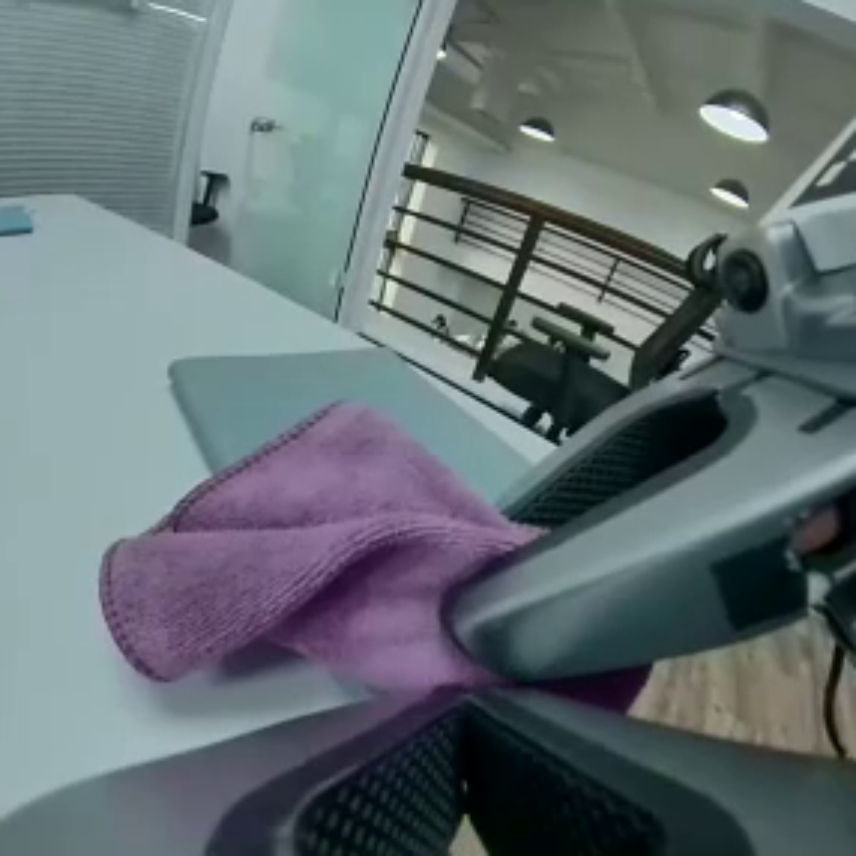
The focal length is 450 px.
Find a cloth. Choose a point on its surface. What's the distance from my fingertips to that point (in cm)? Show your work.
Where the fingertips would meet: at (491, 668), depth ≈ 11.0 cm
Cloth: at (324, 549), depth ≈ 9.7 cm
Forward = object depth - fingertip depth = 9.7 - 11.0 = -1.3 cm
Right of the fingertips ≈ -3.8 cm
Down from the fingertips ≈ -3.4 cm
Straight-line distance = √(forward² + right² + down²) = √((-1.3)² + (-3.8)² + (-3.4)²) = 5.3 cm
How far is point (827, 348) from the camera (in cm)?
8.6
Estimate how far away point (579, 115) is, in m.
3.679
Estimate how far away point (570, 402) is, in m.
1.408
